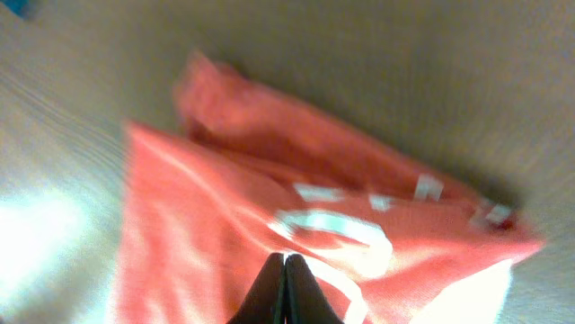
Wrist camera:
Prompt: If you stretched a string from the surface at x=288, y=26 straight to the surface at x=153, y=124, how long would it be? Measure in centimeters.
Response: 14.3 cm

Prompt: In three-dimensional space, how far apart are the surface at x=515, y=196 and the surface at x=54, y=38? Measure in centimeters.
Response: 46.3 cm

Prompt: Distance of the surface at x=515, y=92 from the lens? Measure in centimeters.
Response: 12.6 cm

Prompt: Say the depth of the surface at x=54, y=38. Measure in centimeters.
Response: 34.4 cm

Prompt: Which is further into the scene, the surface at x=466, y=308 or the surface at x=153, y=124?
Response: the surface at x=153, y=124

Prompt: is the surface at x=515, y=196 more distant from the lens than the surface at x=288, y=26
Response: no

